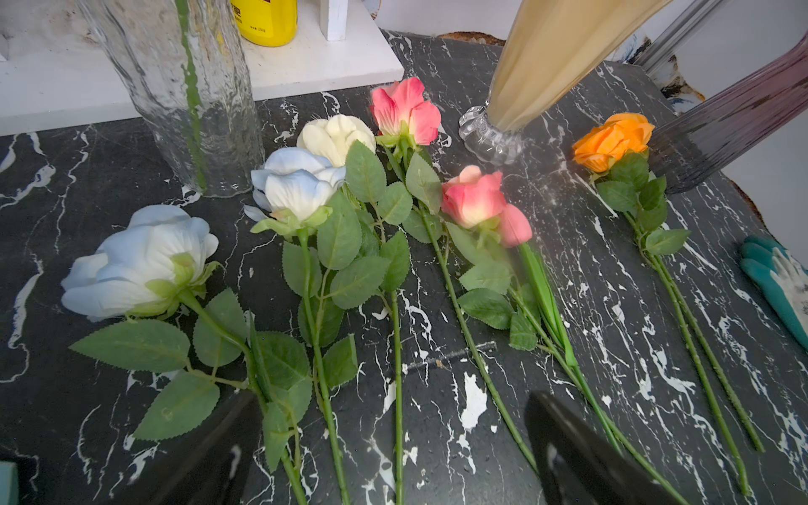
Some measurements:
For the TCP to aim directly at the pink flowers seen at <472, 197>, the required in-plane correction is 7.5 centimetres to the right and 0.4 centimetres up.
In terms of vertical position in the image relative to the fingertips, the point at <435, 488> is further down.
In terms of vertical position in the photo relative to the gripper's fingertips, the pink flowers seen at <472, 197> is further up.
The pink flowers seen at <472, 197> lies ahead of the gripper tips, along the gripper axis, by 20.5 centimetres.
